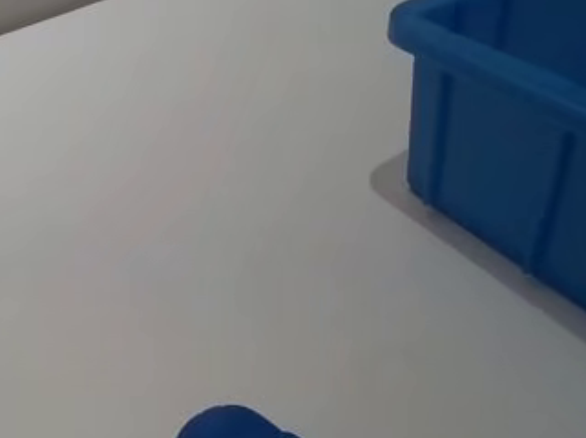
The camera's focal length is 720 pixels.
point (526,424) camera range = 8.1 inches
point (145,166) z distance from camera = 11.9 inches
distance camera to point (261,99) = 13.3 inches
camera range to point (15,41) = 15.6 inches
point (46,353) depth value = 8.9 inches
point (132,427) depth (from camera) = 8.0 inches
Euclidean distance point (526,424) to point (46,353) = 5.7 inches
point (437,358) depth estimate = 8.8 inches
